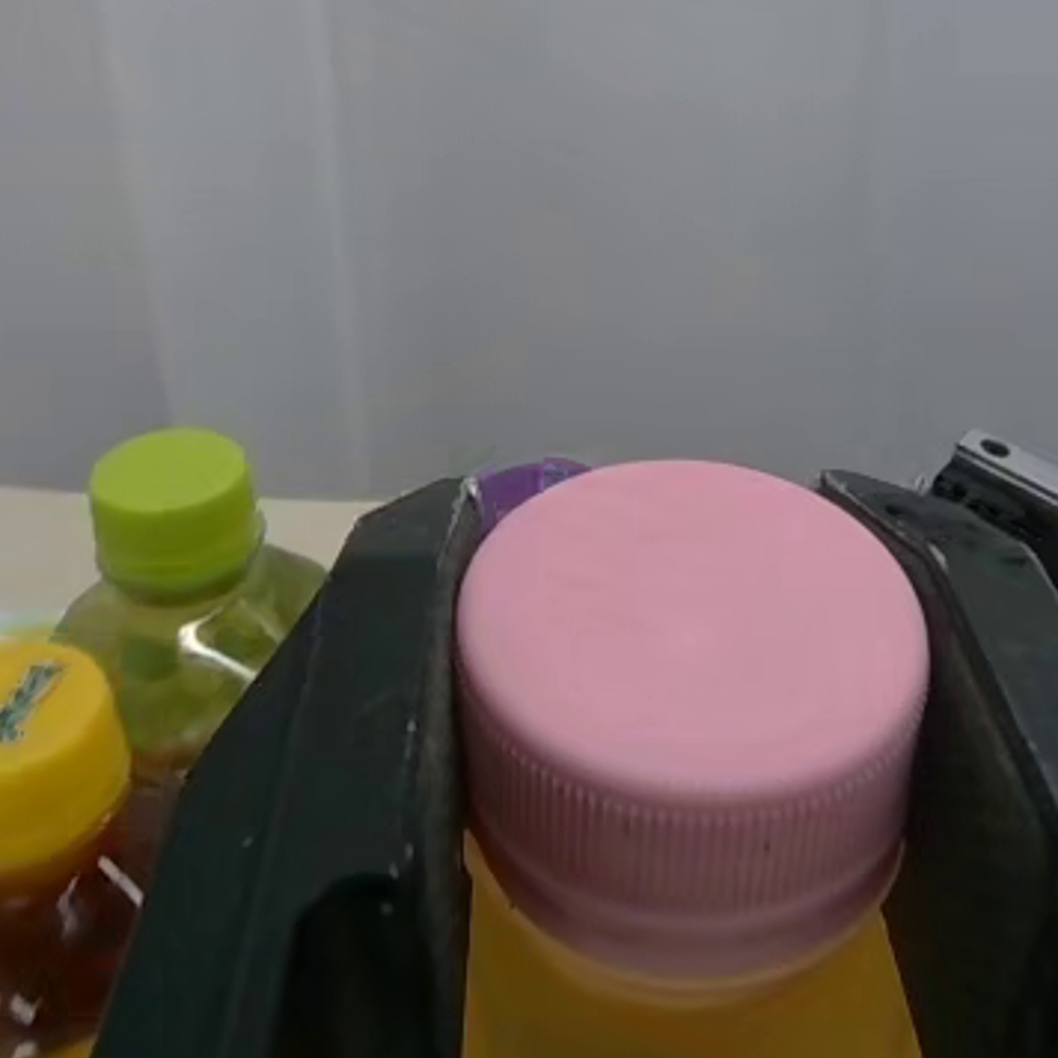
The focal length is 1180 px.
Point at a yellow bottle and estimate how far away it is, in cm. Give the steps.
Location: (693, 649)
Edge pixels: (468, 789), (905, 786)
Size in the image = sqrt((905 - 468)^2 + (789 - 786)^2) = 437 px
True size ≈ 2.7 cm
Depth = focal length * true size / size in the image = 1180 * 2.7 / 437 = 7.3 cm
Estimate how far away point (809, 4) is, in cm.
86.5
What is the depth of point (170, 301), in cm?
90.0
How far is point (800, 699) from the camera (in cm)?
7.1
